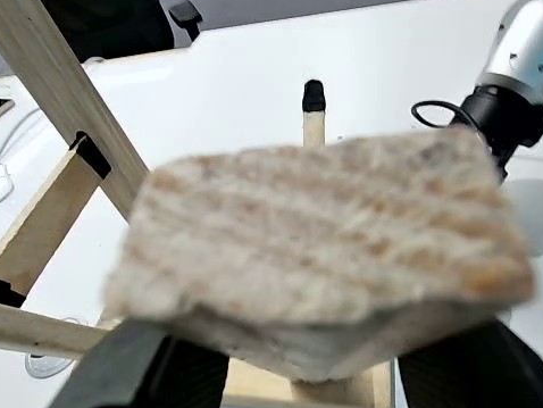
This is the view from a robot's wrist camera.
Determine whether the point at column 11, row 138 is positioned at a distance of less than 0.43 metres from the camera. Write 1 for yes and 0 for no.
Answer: 0
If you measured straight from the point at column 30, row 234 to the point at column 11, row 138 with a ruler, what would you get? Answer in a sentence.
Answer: My estimate is 0.488 metres.
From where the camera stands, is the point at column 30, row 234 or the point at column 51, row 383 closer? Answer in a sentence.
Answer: That's the point at column 30, row 234.
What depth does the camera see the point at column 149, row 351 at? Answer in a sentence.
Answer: I'd estimate 0.059 metres.
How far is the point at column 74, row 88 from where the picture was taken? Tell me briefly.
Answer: Roughly 0.201 metres.
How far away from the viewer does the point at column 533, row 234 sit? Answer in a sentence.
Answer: I'd say 0.250 metres.
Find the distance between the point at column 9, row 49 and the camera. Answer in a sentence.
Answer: It's roughly 0.191 metres from the lens.
